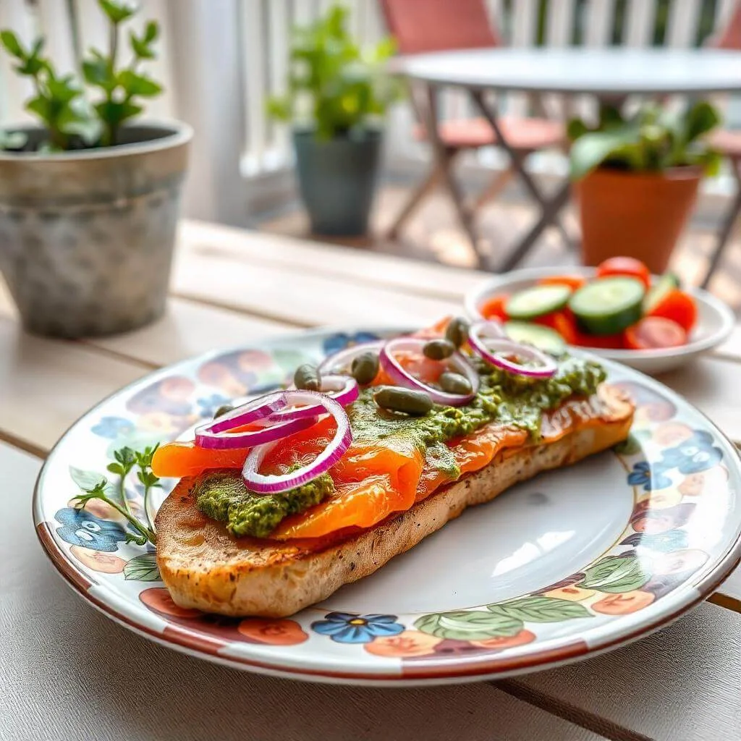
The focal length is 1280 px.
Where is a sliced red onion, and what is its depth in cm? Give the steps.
Position in the image: (256, 435)
Edge pixels: (195, 443), (317, 420)
Apparent size = √((317 - 195)² + (443 - 420)²) = 124 px
Physical size ≈ 4.5 cm
Depth = focal length · physical size / apparent size = 1280 · 4.5 / 124 = 46.5 cm
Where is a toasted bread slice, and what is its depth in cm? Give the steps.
Position in the image: (364, 552)
Edge pixels: (171, 593), (630, 422)
Apparent size = √((630 - 171)² + (593 - 422)²) = 490 px
Physical size ≈ 17.2 cm
Depth = focal length · physical size / apparent size = 1280 · 17.2 / 490 = 44.9 cm
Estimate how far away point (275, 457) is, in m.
0.460
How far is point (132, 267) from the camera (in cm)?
66.6
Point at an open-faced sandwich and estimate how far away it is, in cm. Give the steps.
Position in the image: (367, 464)
Edge pixels: (159, 549), (600, 367)
Apparent size = √((600 - 159)² + (549 - 367)²) = 477 px
Physical size ≈ 17.6 cm
Depth = focal length · physical size / apparent size = 1280 · 17.6 / 477 = 47.2 cm
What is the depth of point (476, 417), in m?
0.501
